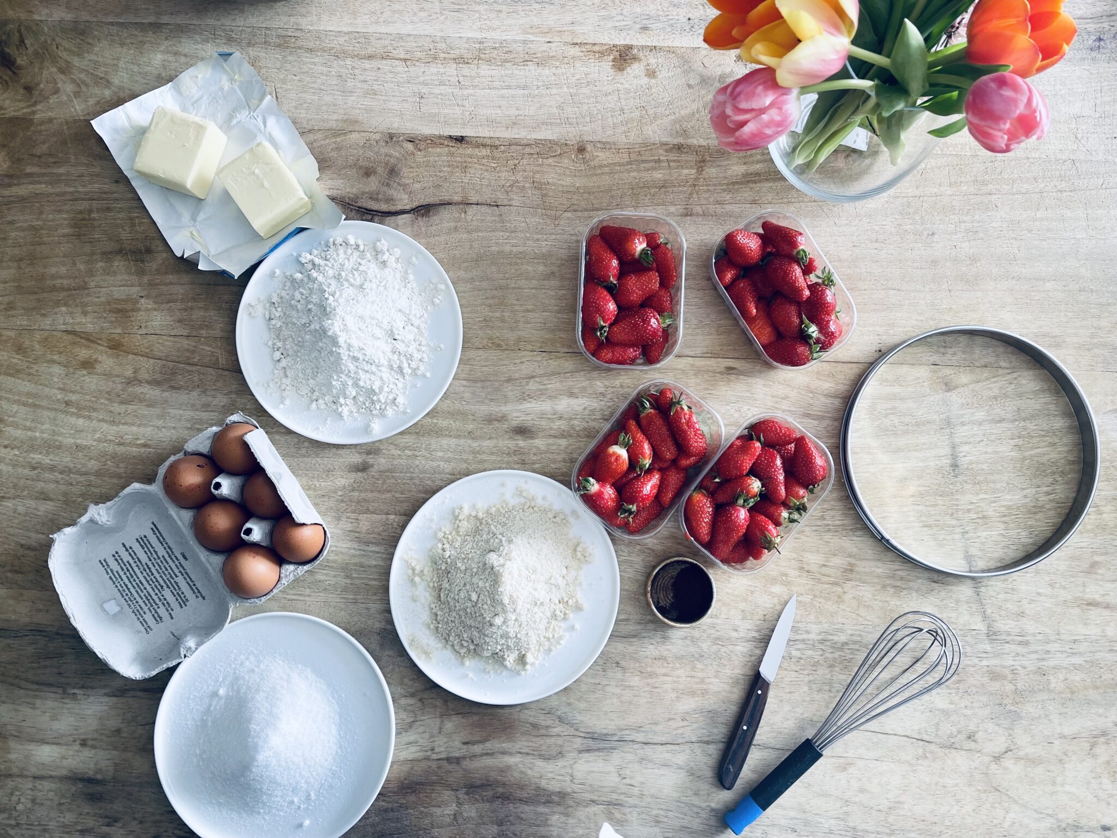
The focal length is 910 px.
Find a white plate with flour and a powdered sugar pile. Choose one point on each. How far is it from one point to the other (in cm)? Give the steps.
White plate with flour: at (575, 627), depth ≈ 78.9 cm
Powdered sugar pile: at (351, 330), depth ≈ 75.1 cm
Gap in the image plane ≈ 31.6 cm
Depth gap = 78.9 - 75.1 = 3.8 cm
Straight-line distance = √(gap in the image plane² + depth gap²) = √(31.6² + 3.8²) = 31.8 cm
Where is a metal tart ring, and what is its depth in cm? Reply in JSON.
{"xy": [1082, 431], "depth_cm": 82.1}
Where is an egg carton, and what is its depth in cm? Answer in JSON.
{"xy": [163, 566], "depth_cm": 76.7}
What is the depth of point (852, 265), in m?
0.820
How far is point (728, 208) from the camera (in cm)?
81.7
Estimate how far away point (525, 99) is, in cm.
81.1
